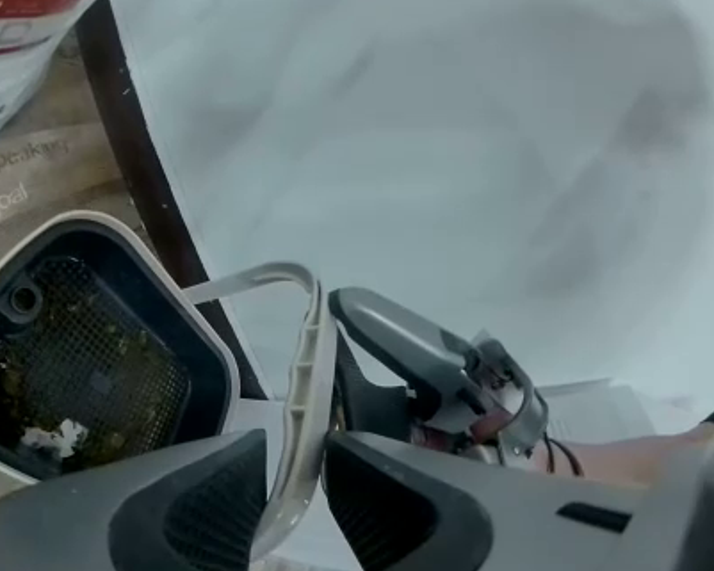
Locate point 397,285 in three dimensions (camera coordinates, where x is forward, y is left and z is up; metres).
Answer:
(0.398, -0.059, 0.000)

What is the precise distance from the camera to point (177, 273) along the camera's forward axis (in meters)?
0.394

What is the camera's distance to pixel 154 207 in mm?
329

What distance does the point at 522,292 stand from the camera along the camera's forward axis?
1.292 feet

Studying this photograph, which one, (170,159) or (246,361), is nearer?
(170,159)

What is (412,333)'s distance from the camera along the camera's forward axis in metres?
0.160

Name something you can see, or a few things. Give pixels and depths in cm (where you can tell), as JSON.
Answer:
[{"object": "mesh", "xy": [97, 354]}, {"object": "dark baseboard", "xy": [139, 157], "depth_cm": 29.0}]

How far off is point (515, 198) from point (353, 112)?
0.223 meters

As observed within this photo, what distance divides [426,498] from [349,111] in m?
0.341

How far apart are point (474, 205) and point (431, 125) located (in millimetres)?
110

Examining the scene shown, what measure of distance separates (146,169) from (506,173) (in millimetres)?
483

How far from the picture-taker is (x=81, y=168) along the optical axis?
0.227 m

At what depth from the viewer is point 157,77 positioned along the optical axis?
0.792ft

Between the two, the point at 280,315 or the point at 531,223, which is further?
the point at 280,315

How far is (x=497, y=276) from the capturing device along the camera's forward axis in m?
0.383

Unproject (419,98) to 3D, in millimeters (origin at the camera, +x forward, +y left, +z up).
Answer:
(278, -77, 208)

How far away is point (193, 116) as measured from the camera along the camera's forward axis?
0.902ft

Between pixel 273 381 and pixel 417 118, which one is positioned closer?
pixel 417 118
